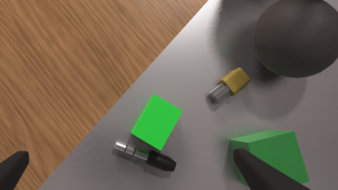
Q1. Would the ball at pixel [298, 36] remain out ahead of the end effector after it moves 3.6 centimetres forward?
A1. yes

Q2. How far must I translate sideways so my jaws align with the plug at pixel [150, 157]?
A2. right: 1.5 centimetres

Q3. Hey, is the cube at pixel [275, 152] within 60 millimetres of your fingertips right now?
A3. no

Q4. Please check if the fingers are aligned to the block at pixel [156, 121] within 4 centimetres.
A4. yes

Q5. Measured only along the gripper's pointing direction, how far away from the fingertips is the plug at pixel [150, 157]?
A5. 8.3 centimetres

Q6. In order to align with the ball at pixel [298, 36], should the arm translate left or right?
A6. right

